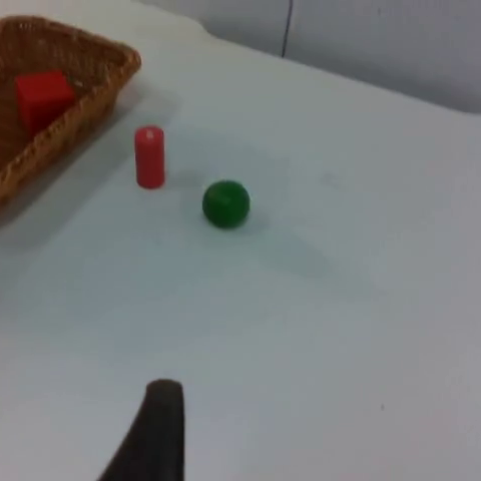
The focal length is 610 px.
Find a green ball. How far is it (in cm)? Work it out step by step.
Pixel: (225, 200)
Edges: (202, 204), (250, 204)
Span in pixels = 250 - 202 = 48 px
Physical span ≈ 4.4 cm
Depth = focal length * physical span / span in pixels = 610 * 4.4 / 48 = 55.9 cm
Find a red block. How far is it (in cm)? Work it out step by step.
Pixel: (45, 94)
Edges: (19, 110), (66, 81)
Span in pixels = sqrt((66 - 19)^2 + (110 - 81)^2) = 55 px
Physical span ≈ 5.8 cm
Depth = focal length * physical span / span in pixels = 610 * 5.8 / 55 = 64.3 cm
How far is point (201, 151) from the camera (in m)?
0.669
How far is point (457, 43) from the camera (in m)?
0.718
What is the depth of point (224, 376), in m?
0.471
